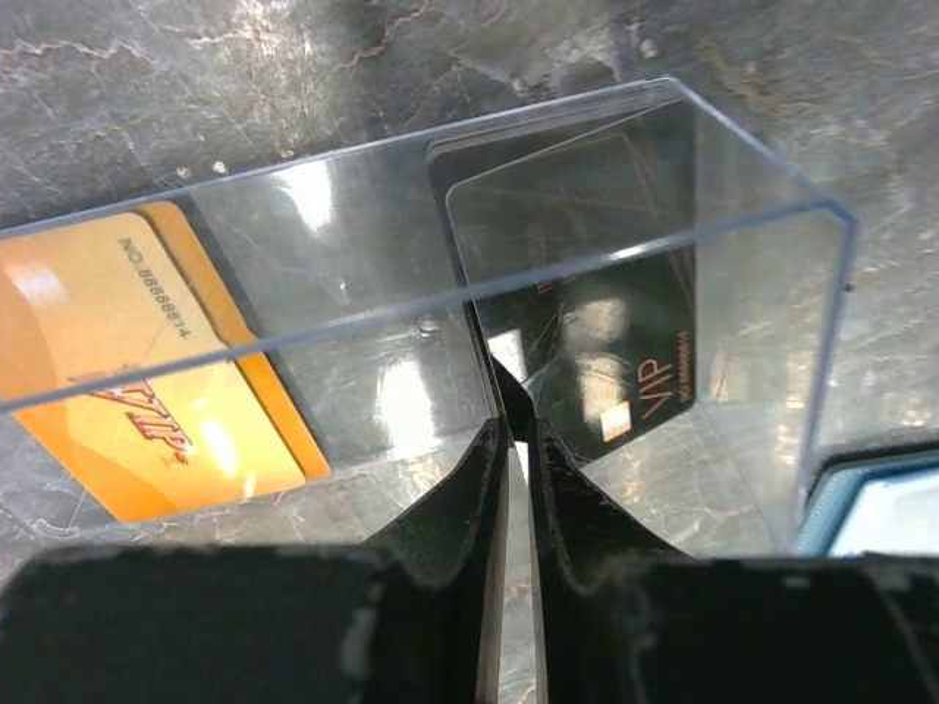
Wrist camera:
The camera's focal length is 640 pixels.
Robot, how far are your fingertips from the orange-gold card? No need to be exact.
Approximately 0.11m.
